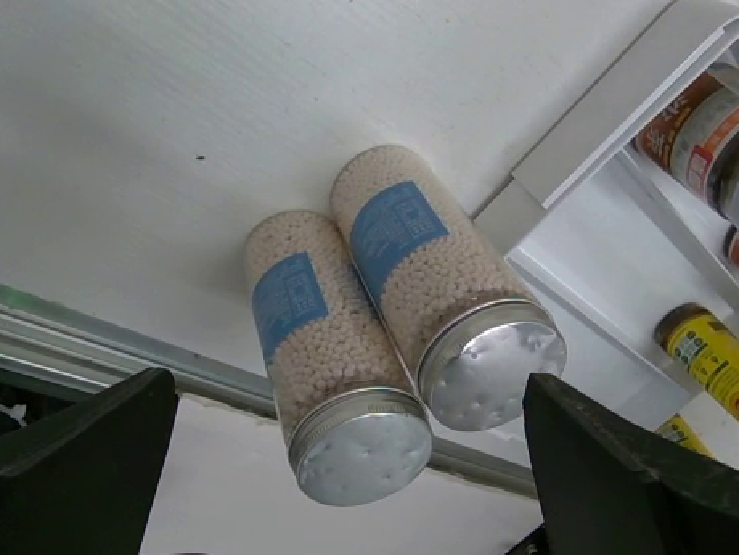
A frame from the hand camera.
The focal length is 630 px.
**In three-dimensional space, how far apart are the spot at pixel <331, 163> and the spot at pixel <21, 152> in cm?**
approx 14.6 cm

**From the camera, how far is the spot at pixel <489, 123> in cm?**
Approximately 34.7 cm.

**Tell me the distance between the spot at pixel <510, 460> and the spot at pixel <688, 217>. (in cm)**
Close to 25.0 cm.

